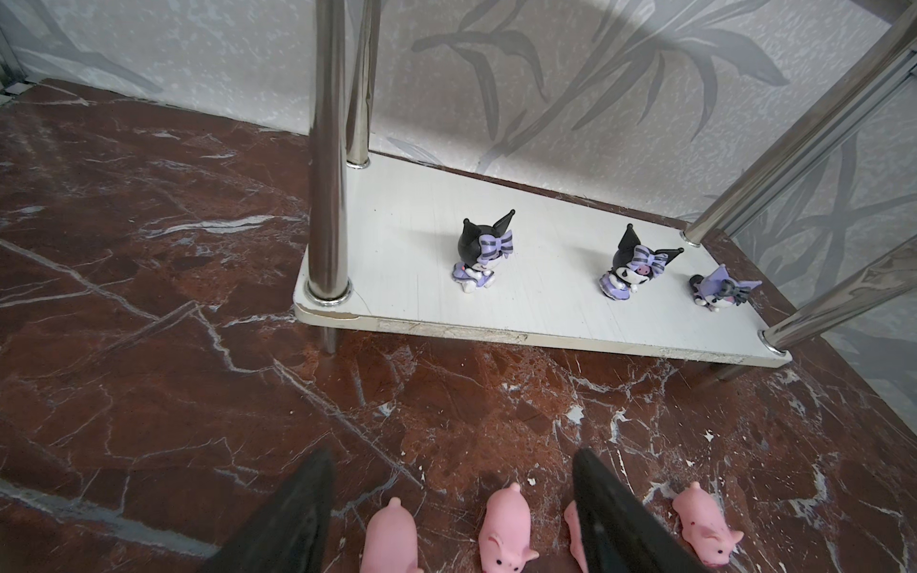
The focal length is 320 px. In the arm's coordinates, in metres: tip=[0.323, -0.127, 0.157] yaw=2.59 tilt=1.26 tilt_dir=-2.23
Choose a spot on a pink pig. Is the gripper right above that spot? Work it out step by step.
Pink pig: pixel (504, 535)
Where the gripper would land: (383, 543)
Offset right in the image ≈ 0.073 m
Offset up in the image ≈ 0.006 m
Image right, in the arm's axes = (cos(yaw), sin(yaw)) = (cos(2.59), sin(2.59)) = (-0.852, 0.524)
Image up, in the arm's axes = (-sin(yaw), cos(yaw)) = (-0.524, -0.852)
Move = offset right * image right + offset up * image up = 0.073 * (-0.852, 0.524) + 0.006 * (-0.524, -0.852) = (-0.065, 0.033) m
Goal = tip + move = (0.323, -0.127) + (-0.065, 0.033) = (0.258, -0.094) m
Length of the move = sqrt((-0.065)^2 + 0.033^2) = 0.073 m
Lined up (within 0.02 m)? 0.073 >= 0.02, so no
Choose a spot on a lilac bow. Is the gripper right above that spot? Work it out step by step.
Lilac bow: pixel (495, 245)
Where the gripper would land: (383, 543)
Offset right in the image ≈ 0.040 m
Offset up in the image ≈ 0.148 m
Image right, in the arm's axes = (cos(yaw), sin(yaw)) = (cos(2.59), sin(2.59)) = (-0.852, 0.524)
Image up, in the arm's axes = (-sin(yaw), cos(yaw)) = (-0.524, -0.852)
Move = offset right * image right + offset up * image up = 0.040 * (-0.852, 0.524) + 0.148 * (-0.524, -0.852) = (-0.112, -0.105) m
Goal = tip + move = (0.323, -0.127) + (-0.112, -0.105) = (0.211, -0.232) m
Length of the move = sqrt((-0.112)^2 + (-0.105)^2) = 0.154 m
Lined up (within 0.02 m)? 0.154 >= 0.02, so no
